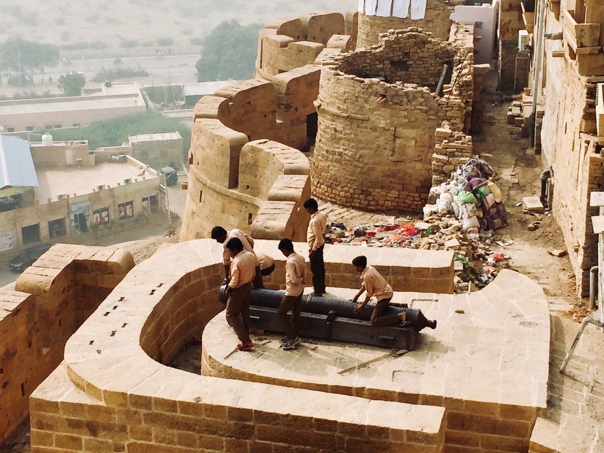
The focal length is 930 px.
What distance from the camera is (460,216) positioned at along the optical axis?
50.3ft

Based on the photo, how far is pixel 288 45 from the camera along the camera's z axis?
25.6 m

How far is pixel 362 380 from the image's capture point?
25.9 feet

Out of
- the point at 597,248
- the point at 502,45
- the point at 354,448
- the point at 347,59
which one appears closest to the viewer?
the point at 354,448

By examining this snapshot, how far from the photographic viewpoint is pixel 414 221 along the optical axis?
59.6 feet

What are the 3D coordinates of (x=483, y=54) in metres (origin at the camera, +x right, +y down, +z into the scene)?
(5.73, -5.43, 29.48)

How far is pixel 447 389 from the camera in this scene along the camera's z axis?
7.65m

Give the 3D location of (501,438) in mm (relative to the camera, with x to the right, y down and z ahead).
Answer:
(1603, 1702, 7496)

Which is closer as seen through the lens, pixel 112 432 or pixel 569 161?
pixel 112 432

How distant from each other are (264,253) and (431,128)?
28.3 ft

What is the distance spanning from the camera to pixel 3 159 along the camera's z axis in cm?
4541

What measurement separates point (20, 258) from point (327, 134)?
30054 millimetres

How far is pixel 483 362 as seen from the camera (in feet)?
26.7

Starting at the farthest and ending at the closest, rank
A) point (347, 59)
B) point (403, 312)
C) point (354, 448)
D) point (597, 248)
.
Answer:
point (347, 59) > point (597, 248) > point (403, 312) > point (354, 448)

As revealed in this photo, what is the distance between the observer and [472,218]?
599 inches

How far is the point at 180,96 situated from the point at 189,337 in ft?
230

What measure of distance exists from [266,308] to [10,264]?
3950 centimetres

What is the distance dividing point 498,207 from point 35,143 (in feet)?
153

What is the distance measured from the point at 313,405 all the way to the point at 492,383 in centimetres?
156

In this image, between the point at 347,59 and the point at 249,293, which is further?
the point at 347,59

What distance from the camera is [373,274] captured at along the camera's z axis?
8.35 meters

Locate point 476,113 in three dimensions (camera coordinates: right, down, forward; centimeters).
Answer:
(391, -252, 2094)

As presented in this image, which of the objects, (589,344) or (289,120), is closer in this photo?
(589,344)
